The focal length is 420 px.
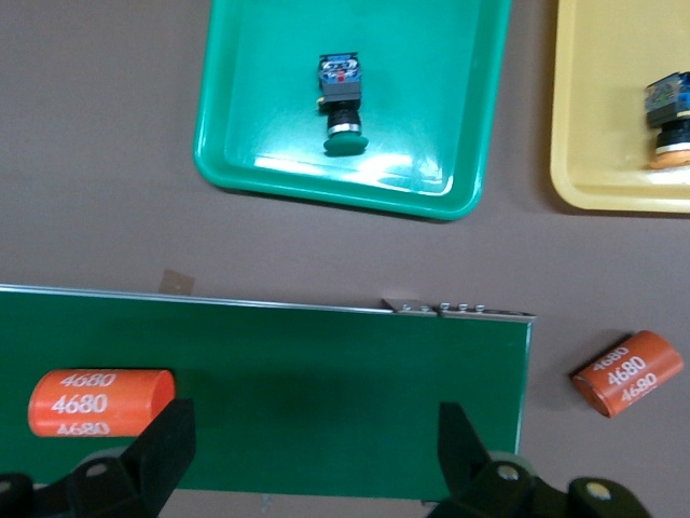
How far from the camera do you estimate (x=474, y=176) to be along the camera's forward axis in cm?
36.6

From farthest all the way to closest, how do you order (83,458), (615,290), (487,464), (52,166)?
(615,290), (52,166), (83,458), (487,464)

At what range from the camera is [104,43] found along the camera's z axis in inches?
14.49

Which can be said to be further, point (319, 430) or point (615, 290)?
point (615, 290)

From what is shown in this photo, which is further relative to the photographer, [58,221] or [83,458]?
[58,221]

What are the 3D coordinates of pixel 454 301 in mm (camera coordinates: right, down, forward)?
(101, 39, 395)

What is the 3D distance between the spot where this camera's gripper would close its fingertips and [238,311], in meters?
0.170

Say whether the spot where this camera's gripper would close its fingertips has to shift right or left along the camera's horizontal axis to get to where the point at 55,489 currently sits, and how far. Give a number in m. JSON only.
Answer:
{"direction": "left", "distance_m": 0.063}

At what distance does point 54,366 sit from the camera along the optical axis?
0.313m

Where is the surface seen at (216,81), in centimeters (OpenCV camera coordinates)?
(-11.3, -15.4, 35.7)

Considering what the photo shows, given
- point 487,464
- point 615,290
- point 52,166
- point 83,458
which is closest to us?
point 487,464

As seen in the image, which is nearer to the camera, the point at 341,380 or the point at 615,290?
the point at 341,380

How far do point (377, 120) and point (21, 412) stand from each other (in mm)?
374

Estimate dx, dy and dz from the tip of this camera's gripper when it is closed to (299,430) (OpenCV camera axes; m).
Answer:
(-0.027, 0.072, 0.160)

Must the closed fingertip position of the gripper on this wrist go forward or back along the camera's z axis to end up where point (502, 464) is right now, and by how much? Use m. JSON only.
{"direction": "back", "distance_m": 0.057}

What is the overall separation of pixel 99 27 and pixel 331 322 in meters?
0.332

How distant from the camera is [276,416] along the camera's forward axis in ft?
1.057

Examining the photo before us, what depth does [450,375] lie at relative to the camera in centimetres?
32.8

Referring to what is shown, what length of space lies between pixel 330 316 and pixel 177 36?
285 millimetres

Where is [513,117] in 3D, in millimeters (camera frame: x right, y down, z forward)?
(155, -134, 387)

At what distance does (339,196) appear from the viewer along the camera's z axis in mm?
361

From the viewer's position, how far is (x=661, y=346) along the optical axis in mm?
377

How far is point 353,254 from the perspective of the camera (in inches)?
15.31

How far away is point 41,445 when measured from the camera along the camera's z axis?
31.5 cm

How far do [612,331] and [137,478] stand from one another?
432 mm

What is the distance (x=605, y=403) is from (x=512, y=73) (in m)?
0.309

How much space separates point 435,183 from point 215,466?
0.991ft
